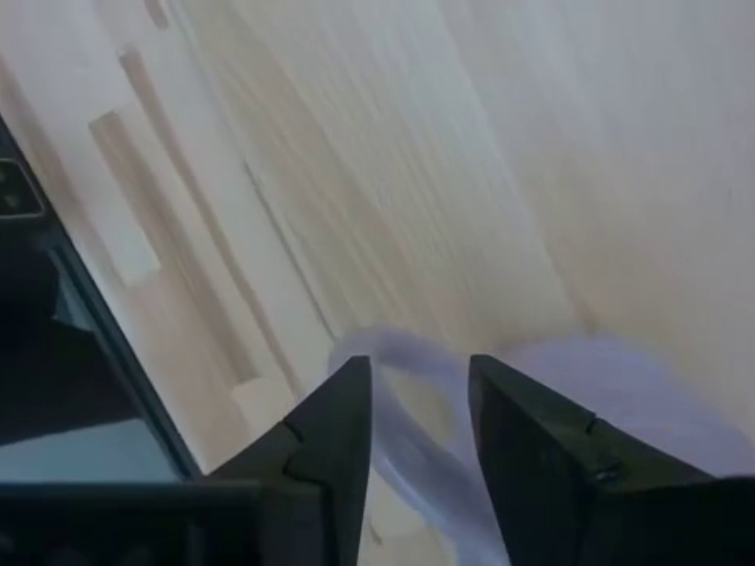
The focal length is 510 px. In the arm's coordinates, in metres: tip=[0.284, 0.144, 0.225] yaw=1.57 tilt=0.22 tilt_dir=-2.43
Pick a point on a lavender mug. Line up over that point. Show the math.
Lavender mug: pixel (637, 396)
Spot straight below the gripper: (432, 289)
Offset right in the image ≈ 0.079 m
Offset up in the image ≈ -0.039 m
Image right, in the arm's axes = (cos(yaw), sin(yaw)) = (cos(1.57), sin(1.57)) = (0.001, 1.000)
Image up, in the arm's axes = (-sin(yaw), cos(yaw)) = (-1.000, 0.001)
Move = offset right · image right + offset up · image up = 0.079 · (0.001, 1.000) + (-0.039) · (-1.000, 0.001) = (0.039, 0.079) m
New position = tip + move = (0.284, 0.144) + (0.039, 0.079) = (0.323, 0.223) m
Length of the move = √(0.039² + 0.079²) = 0.088 m
Lined up before the move (within 0.02 m)? 0.088 ≥ 0.02, so no
